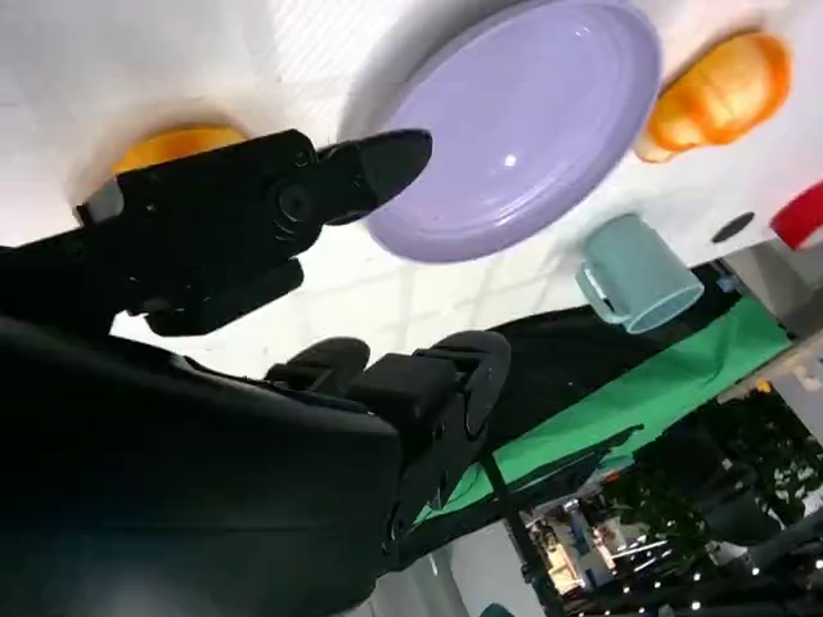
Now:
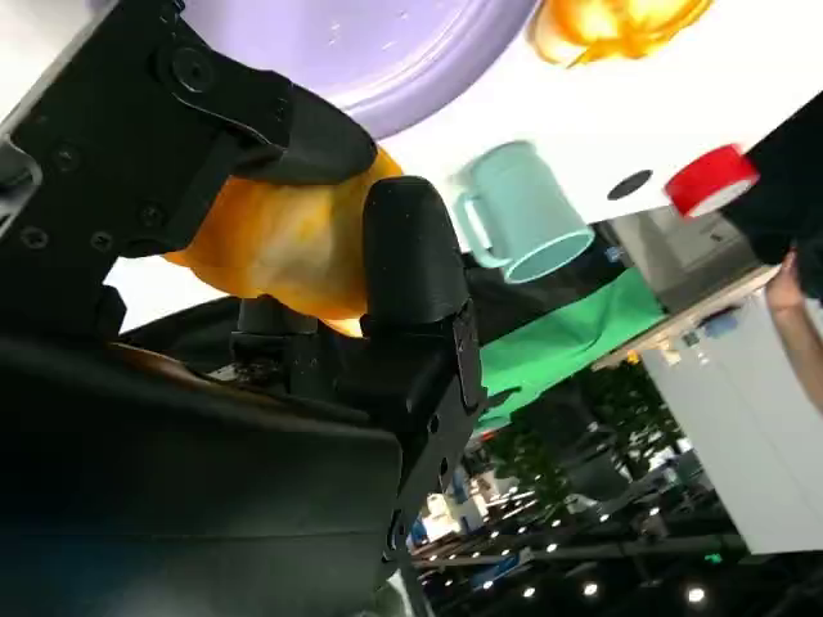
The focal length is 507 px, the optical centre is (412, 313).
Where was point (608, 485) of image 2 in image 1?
[755, 528]
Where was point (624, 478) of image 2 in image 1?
[774, 522]
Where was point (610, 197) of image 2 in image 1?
[714, 240]
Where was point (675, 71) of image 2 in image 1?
[762, 136]
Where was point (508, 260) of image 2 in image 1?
[629, 316]
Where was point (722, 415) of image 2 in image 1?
out of view
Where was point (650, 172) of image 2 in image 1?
[752, 214]
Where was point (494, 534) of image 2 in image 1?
[625, 589]
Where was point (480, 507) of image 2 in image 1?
[606, 558]
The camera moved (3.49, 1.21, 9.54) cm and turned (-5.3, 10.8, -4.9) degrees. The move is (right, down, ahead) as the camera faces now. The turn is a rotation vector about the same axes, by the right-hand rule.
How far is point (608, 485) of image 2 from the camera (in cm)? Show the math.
In image 1: (755, 528)
Lens distortion: small
With the camera's turn undone = (755, 528) rotated by (5.3, -10.8, 4.9) degrees = (607, 478)
Parallax in y = 478 - 485 = -7 px, too small to triangulate
Depth ≈ 217.2 cm
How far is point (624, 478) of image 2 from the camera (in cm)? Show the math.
In image 1: (774, 522)
Lens distortion: small
With the camera's turn undone = (774, 522) rotated by (5.3, -10.8, 4.9) degrees = (623, 473)
Parallax in y = 473 - 478 = -5 px, too small to triangulate
Depth ≈ 216.4 cm
